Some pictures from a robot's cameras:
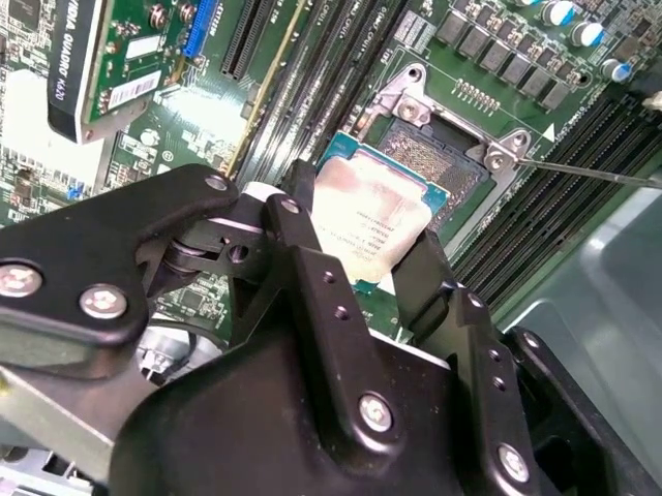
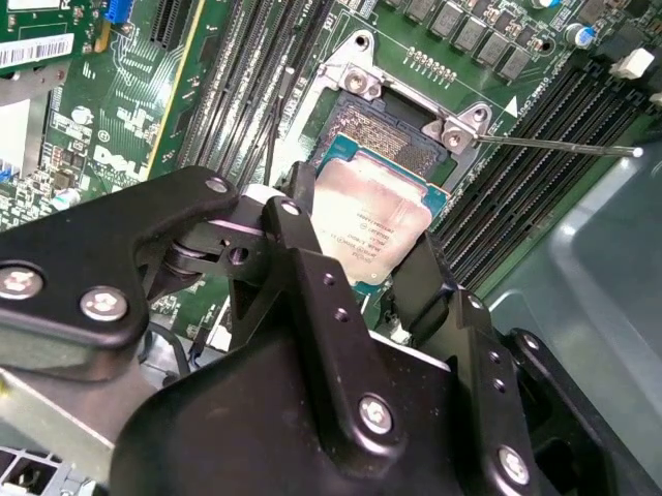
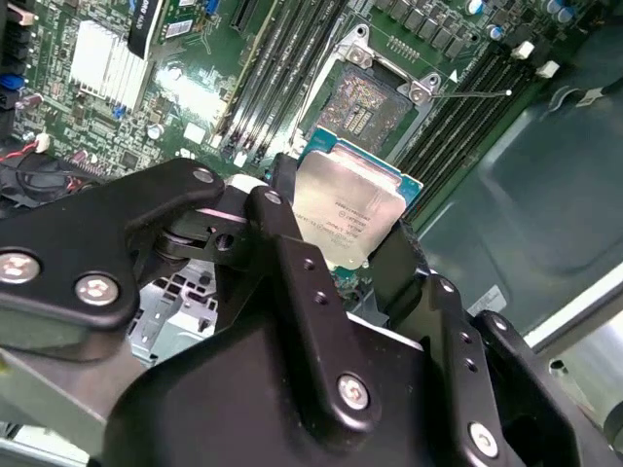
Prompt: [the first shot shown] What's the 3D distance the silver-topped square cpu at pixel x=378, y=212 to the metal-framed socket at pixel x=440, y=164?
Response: about 0.063 m

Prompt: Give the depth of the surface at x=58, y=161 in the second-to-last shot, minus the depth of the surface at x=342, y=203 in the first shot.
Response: 0.049 m

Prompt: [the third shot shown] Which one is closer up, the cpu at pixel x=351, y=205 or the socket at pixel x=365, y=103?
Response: the cpu

